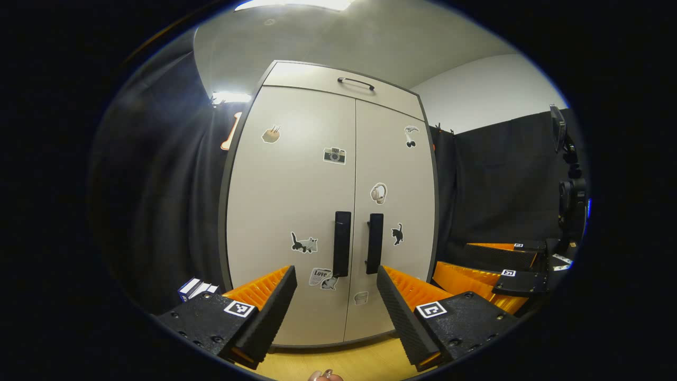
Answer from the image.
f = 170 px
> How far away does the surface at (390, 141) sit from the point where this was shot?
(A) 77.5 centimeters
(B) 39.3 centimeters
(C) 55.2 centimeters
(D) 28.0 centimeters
B
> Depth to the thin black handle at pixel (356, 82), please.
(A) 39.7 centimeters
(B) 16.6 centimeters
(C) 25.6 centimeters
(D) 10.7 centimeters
A
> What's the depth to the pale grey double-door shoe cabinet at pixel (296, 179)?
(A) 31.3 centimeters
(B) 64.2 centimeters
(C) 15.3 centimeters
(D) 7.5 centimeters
A
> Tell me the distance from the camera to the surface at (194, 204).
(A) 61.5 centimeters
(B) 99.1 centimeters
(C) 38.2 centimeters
A
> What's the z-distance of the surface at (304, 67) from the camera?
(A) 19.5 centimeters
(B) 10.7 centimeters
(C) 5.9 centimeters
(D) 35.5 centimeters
D
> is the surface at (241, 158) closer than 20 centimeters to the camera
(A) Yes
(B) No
B
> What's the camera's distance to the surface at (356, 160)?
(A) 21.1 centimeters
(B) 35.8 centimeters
B
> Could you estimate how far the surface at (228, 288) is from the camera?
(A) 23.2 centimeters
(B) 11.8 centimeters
A
